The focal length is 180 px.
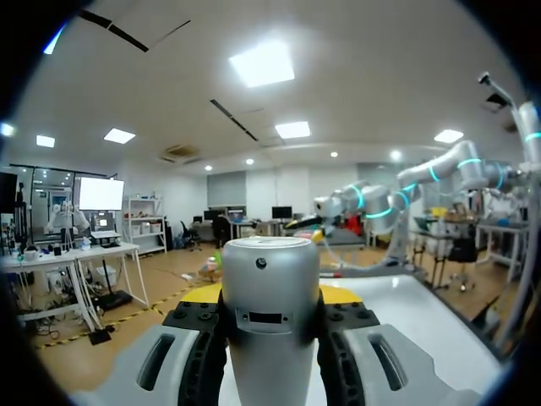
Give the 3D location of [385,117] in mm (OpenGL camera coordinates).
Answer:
(1953, 1607, -2408)

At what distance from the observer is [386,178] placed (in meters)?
4.322

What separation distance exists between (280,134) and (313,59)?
6.621 feet

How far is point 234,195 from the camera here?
5.406 m

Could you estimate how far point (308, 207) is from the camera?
4839 millimetres

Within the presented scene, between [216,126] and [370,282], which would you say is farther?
[216,126]

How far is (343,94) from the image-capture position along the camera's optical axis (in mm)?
1988

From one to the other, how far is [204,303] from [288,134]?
364.8cm

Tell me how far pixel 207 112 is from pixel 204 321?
2.950 meters

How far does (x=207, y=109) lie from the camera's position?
228.2cm

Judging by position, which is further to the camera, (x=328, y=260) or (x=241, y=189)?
(x=241, y=189)

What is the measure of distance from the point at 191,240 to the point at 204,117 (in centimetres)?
375.2

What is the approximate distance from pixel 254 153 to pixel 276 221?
190.0 cm

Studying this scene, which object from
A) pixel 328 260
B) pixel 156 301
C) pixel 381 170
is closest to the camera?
pixel 156 301

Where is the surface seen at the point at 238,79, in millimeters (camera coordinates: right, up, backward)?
(-432, 1556, -1715)

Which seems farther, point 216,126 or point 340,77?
point 216,126

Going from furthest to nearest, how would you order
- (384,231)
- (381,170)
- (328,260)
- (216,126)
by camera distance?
(381,170) → (328,260) → (216,126) → (384,231)

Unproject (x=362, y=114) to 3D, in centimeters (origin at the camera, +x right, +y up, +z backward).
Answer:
(147.3, 159.6, -245.7)

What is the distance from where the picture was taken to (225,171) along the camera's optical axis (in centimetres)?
544.6

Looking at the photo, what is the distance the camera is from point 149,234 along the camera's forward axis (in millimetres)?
3635

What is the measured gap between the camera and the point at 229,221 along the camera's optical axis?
5.099m

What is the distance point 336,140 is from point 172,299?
419.6 cm

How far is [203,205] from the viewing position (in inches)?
229.76
